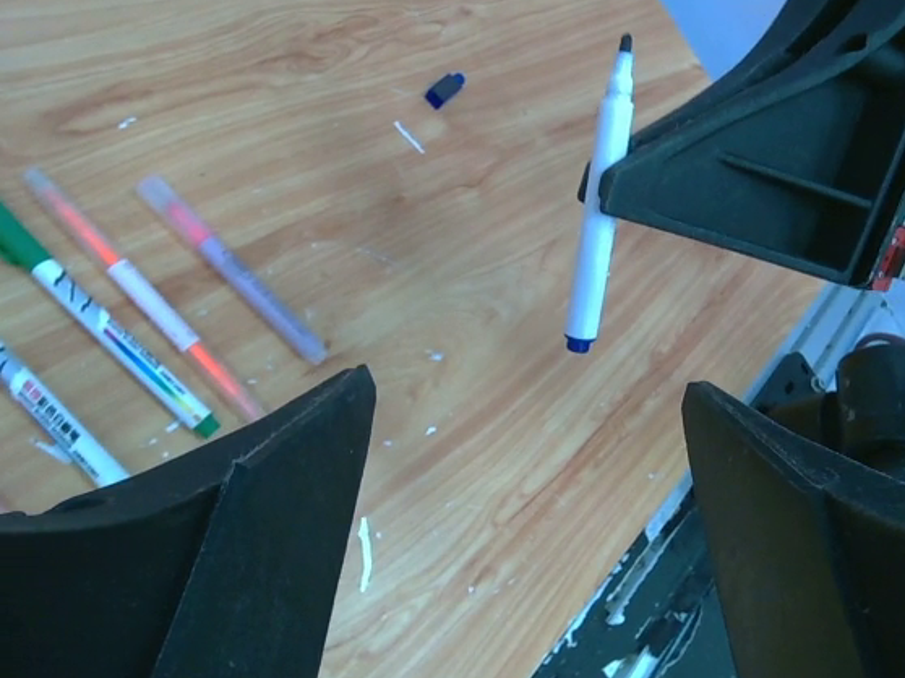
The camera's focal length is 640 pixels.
Input: does the gripper need to shift right to line up with the small white scrap near (365, 529)
Output: no
Input: The small blue pen cap near (578, 344) sits on which side of the fingers, left or right?
Output: right
Input: Estimate how far the white pen near (618, 104) sits to the left or right of the gripper tips. [millimetres] A rough figure will do. Positive means right.
Output: 23
